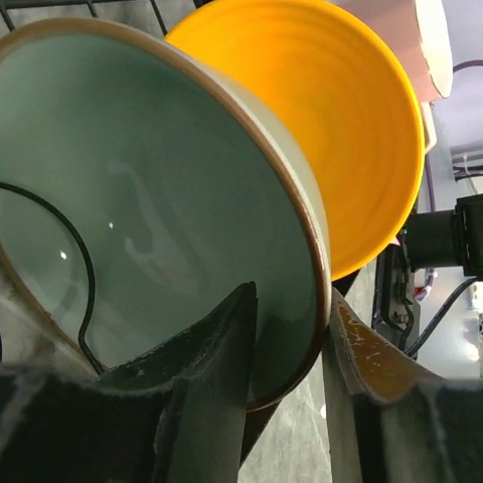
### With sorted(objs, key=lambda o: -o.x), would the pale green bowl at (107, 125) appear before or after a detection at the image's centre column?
after

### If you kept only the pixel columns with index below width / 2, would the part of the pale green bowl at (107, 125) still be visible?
yes

